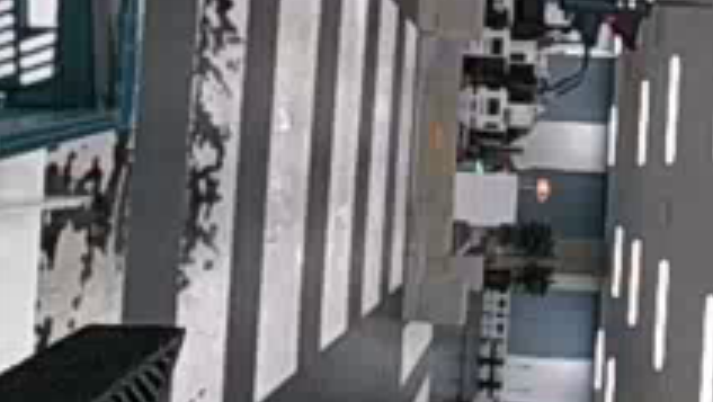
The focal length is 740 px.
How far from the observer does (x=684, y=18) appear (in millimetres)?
7834

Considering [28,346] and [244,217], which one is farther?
[244,217]

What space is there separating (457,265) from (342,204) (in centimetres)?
403.4

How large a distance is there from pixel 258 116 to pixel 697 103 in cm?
541.7

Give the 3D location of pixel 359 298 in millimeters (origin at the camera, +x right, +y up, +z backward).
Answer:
(38, -646, -4981)

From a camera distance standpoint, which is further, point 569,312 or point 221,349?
point 569,312

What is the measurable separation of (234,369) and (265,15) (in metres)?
1.42

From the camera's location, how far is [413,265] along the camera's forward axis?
6.78 m

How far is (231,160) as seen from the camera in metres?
2.80

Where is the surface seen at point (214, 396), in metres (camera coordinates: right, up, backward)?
(-0.512, -0.719, -2.846)

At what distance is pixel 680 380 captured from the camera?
706.9cm

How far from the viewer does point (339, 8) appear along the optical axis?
13.047 feet

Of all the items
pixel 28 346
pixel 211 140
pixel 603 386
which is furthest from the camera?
pixel 603 386

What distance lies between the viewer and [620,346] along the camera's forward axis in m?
11.63

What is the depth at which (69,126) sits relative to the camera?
391 millimetres

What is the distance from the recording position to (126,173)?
2.13 meters

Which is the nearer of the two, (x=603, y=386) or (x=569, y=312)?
(x=603, y=386)

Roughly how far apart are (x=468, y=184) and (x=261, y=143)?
233.30 inches

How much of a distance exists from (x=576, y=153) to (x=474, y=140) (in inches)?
226.57

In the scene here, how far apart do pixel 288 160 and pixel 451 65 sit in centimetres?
444.4

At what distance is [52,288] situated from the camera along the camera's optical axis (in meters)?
1.88

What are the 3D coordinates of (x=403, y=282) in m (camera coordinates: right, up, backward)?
(0.435, -0.710, -6.557)

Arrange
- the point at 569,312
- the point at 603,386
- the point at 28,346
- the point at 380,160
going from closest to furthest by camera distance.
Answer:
the point at 28,346
the point at 380,160
the point at 603,386
the point at 569,312
